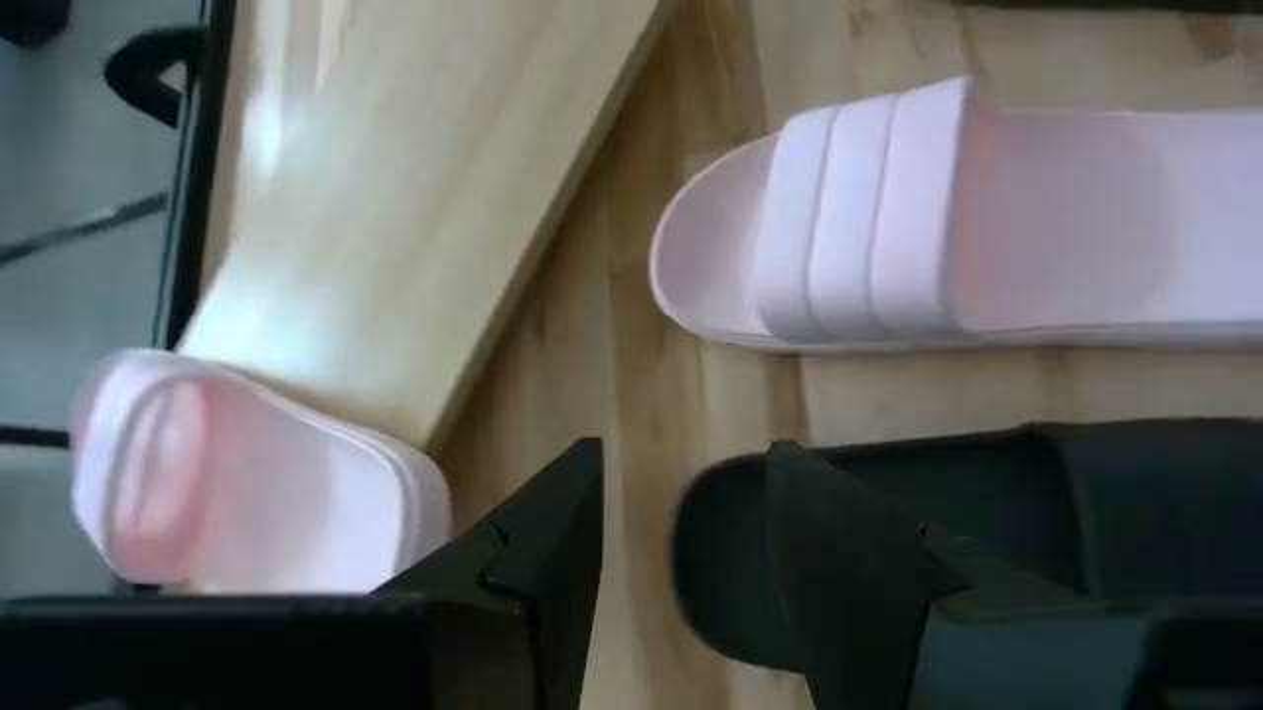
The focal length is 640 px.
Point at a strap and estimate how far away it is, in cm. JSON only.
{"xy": [932, 109], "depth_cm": 22.3}
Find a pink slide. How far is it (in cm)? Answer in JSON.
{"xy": [940, 219], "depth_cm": 20.6}
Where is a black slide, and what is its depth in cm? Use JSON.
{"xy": [1115, 505], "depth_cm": 20.0}
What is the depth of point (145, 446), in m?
0.32
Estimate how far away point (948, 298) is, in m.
0.21
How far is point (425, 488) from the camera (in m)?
0.28
